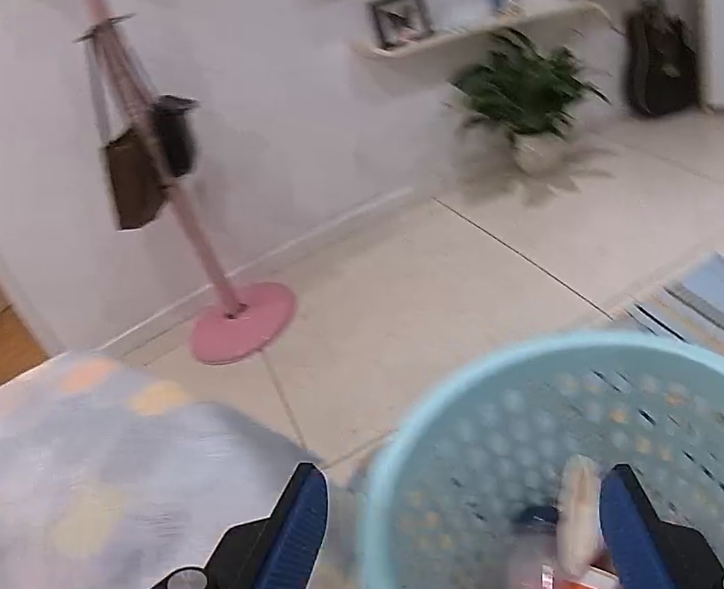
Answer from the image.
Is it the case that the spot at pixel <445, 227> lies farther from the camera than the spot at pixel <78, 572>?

yes

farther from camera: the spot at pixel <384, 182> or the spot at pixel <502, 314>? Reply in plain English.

Of the two, the spot at pixel <384, 182> and the spot at pixel <502, 314>, the farther is the spot at pixel <384, 182>.

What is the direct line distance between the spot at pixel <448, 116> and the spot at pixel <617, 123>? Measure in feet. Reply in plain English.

The spot at pixel <617, 123> lies at a distance from the spot at pixel <448, 116> of about 2.7 ft.

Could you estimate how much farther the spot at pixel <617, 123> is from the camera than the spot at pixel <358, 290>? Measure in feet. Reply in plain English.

The front-to-back separation from the spot at pixel <358, 290> back to the spot at pixel <617, 123> is 1.5 ft.

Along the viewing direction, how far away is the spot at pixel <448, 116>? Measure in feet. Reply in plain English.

The spot at pixel <448, 116> sits 6.2 ft from the camera.

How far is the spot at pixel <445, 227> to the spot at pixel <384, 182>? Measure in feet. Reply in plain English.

As the crow flies, the spot at pixel <445, 227> to the spot at pixel <384, 182> is 1.0 ft.

